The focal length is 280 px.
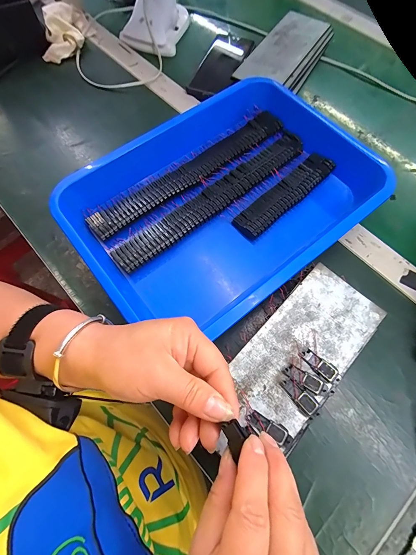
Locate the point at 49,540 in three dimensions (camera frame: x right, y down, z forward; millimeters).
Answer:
(-97, 160, 171)

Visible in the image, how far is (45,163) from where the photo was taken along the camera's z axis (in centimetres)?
40.8

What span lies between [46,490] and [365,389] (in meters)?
0.293

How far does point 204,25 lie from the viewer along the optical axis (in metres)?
0.535

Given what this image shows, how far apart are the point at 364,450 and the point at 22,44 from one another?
793 mm

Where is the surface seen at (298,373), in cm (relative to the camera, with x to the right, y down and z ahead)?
(8.1, 8.6, 25.6)

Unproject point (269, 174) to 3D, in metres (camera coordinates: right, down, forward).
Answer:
(0.083, -0.140, 0.385)

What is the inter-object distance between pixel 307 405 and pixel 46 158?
0.462m

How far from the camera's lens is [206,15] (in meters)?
0.539

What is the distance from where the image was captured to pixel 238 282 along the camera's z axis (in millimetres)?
344

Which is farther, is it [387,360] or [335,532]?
[387,360]

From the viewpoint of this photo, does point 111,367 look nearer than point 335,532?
Yes

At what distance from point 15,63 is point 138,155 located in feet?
1.147

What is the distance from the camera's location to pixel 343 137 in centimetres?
37.9

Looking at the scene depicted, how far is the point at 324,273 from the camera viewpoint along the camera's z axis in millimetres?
291

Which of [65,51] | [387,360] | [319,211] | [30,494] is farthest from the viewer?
[65,51]

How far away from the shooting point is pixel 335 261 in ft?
1.156

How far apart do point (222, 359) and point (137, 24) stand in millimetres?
600

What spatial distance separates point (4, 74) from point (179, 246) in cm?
44.9

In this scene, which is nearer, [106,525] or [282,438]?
[106,525]

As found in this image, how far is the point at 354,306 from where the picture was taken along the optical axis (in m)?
0.280

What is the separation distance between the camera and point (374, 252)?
1.178 ft

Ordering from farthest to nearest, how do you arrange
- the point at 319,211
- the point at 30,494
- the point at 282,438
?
the point at 319,211, the point at 282,438, the point at 30,494
